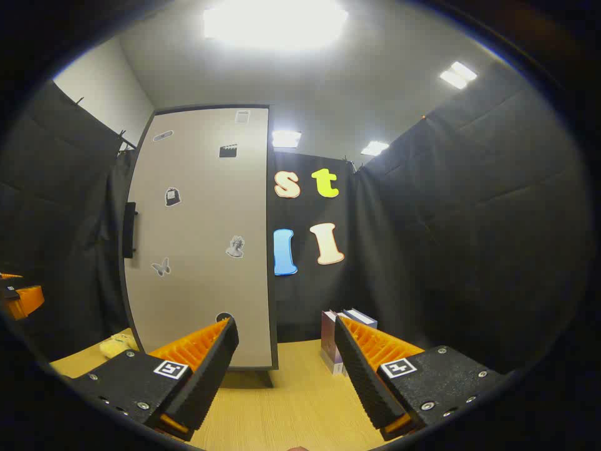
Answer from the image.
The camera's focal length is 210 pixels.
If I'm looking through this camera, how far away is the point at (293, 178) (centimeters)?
It's 121.1 centimeters away.
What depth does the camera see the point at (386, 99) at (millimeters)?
Roughly 1779 millimeters.
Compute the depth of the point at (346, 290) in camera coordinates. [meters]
Approximately 1.083 meters.
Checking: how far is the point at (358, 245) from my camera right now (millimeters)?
The point at (358, 245) sits about 1117 millimeters away.
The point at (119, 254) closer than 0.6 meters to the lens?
Yep.
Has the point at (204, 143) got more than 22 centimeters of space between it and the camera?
Yep.
